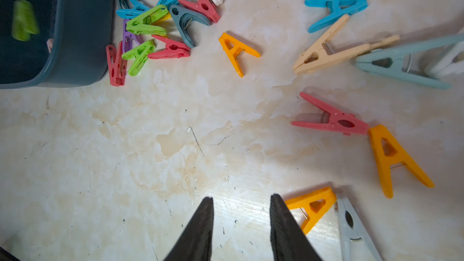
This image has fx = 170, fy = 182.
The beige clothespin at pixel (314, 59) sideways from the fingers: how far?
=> 0.064 metres right, approximately.
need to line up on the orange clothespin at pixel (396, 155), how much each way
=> 0.116 metres right and 0.000 metres up.
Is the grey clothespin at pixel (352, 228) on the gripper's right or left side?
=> I'm going with right.
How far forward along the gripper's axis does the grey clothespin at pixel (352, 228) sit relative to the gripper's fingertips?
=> The grey clothespin at pixel (352, 228): 0.024 metres.
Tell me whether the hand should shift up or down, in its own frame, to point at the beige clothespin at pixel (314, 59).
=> Shift up.
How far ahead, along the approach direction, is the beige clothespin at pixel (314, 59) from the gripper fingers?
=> Roughly 0.101 metres ahead of the tips.
